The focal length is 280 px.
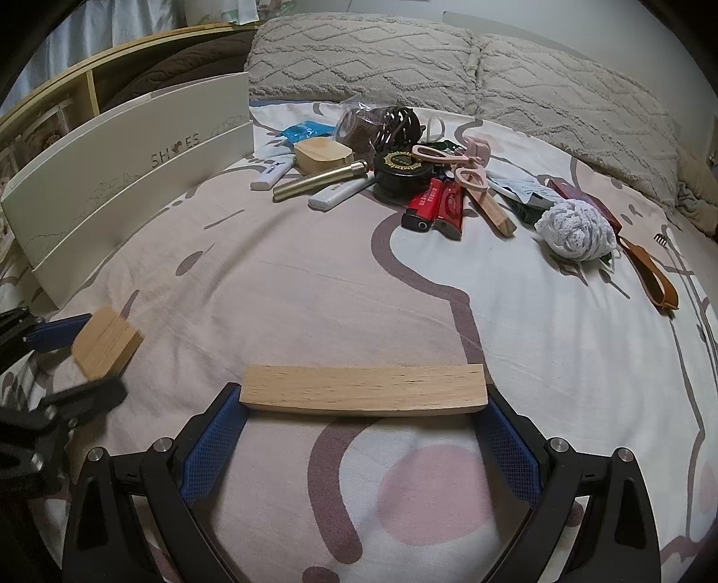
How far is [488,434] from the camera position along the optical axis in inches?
3.46

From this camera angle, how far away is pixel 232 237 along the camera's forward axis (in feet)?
0.571

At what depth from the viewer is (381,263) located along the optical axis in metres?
0.156

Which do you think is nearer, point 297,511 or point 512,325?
point 297,511

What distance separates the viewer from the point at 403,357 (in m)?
0.117

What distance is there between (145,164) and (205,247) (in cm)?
13.3

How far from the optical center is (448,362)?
11.5 centimetres

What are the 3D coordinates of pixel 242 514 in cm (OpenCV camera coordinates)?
(-4.2, 7.4, 7.3)

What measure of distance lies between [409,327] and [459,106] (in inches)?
24.91

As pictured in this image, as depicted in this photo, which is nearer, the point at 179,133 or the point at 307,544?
the point at 307,544

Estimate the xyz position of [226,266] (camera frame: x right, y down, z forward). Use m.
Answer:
(-0.082, -0.026, 0.155)

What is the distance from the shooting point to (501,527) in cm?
6.9

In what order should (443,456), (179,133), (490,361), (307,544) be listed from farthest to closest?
(179,133)
(490,361)
(443,456)
(307,544)

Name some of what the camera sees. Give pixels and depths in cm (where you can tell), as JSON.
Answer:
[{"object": "long wooden block", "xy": [364, 388], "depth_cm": 9.7}, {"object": "white shoe box", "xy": [130, 180]}]

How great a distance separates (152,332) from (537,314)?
0.214 m

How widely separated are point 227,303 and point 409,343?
0.314 feet

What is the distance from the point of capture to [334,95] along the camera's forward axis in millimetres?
524

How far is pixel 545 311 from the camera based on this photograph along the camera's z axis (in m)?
0.133
